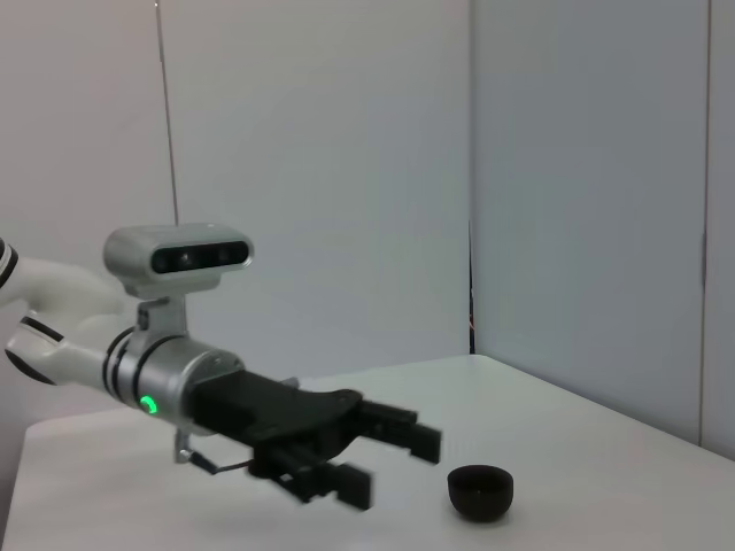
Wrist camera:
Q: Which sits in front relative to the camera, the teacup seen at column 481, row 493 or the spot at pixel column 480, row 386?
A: teacup seen at column 481, row 493
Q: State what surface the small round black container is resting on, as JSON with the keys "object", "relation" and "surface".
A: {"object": "small round black container", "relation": "on", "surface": "white table"}
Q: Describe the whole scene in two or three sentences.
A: A robot arm with a black gripper and a camera mounted on top extends from the left over a white table. A small dark bowl sits on the table in front of the gripper. Plain pale panels surround the workspace.
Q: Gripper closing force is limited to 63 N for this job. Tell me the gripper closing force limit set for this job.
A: The gripper closing force is limited to 63 N.
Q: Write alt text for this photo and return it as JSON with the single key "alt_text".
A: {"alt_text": "A white and silver robot arm with a black two-fingered gripper reaches over a white table near a small black bowl, with pale panels behind."}
